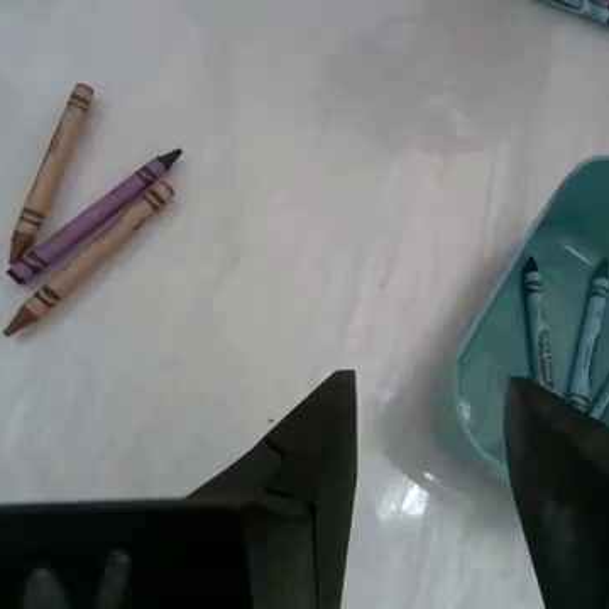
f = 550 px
The lateral correction needed for the brown paper-wrapped crayon seen at x=156, y=200 is to the left.
Laterally, the teal crayon seen at x=599, y=288 lies away from the gripper tips by 103 mm to the right.
The forward offset of the teal crayon seen at x=599, y=288 from the gripper's fingertips along the tool axis is 178 mm.
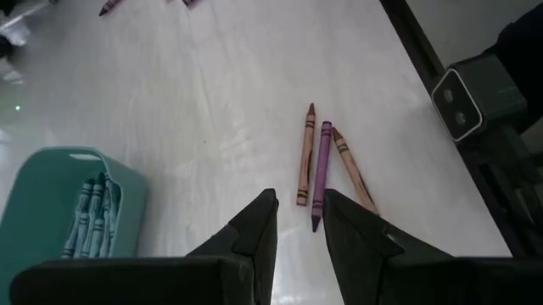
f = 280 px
The lateral correction needed for the teal basket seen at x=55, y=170 is to the left.
Laterally, the purple crayon seen at x=327, y=125 lies away from the gripper tips by 36 mm to the right.
The forward offset of the teal basket from the gripper's fingertips along the tool axis is 148 mm.
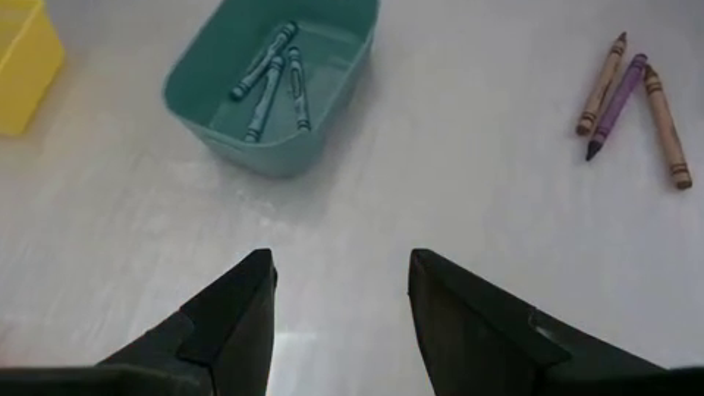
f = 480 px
The lateral correction needed for the teal crayon seen at x=275, y=68 is to the left.
Laterally, the purple crayon seen at x=631, y=81 lies away from the gripper tips by 214 mm to the right.
The forward offset of the purple crayon seen at x=631, y=81 from the gripper's fingertips along the tool axis is 227 mm.
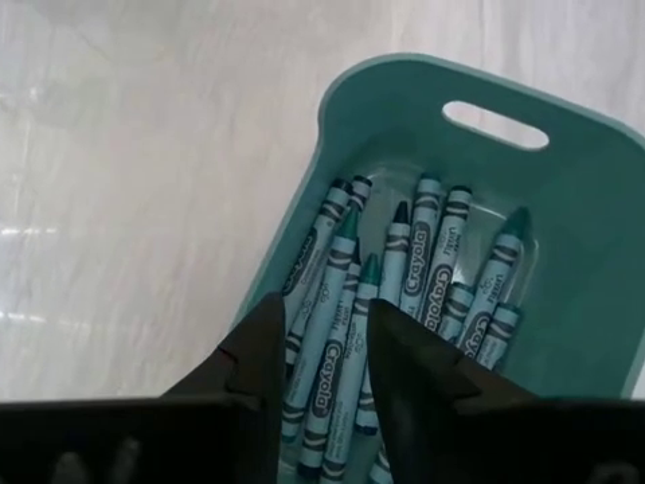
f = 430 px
The lateral correction needed for the teal basket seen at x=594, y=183 is to the right.
The forward offset of the teal basket from the gripper's fingertips along the tool axis is 37 mm.
